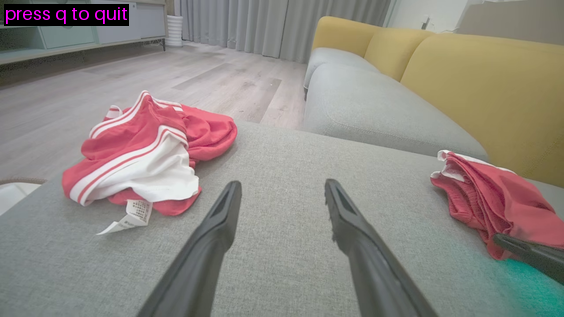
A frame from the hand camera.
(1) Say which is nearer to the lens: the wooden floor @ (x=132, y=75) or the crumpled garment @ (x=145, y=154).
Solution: The crumpled garment.
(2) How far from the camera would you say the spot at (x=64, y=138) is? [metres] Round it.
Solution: 0.9 m.
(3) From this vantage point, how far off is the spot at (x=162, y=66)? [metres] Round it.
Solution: 2.0 m.
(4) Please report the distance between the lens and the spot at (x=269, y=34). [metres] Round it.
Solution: 3.4 m.
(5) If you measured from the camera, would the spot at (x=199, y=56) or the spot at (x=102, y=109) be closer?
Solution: The spot at (x=102, y=109).
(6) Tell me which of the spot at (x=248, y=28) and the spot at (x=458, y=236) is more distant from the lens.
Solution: The spot at (x=248, y=28).
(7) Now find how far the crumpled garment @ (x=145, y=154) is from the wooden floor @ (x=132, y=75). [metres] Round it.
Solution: 2.0 m.
